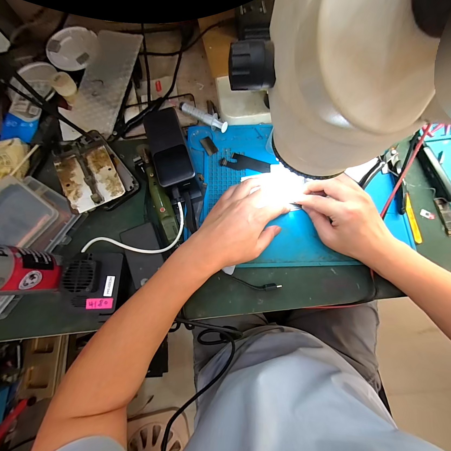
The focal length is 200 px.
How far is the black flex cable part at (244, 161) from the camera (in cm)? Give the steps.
Edges: (220, 159), (270, 169)
Physical size ≈ 8.7 cm
Apparent size = √((270 - 220)² + (169 - 159)²) = 51 px
Depth = focal length × physical size / apparent size = 200 × 8.7 / 51 = 34.1 cm
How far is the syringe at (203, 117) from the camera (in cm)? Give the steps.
Edges: (179, 105), (227, 129)
Physical size ≈ 9.5 cm
Apparent size = √((227 - 179)² + (129 - 105)²) = 54 px
Depth = focal length × physical size / apparent size = 200 × 9.5 / 54 = 35.2 cm
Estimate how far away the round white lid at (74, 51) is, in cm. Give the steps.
Edges: (45, 48), (97, 48)
Physical size ≈ 9.5 cm
Apparent size = 97 - 45 = 52 px
Depth = focal length × physical size / apparent size = 200 × 9.5 / 52 = 36.5 cm
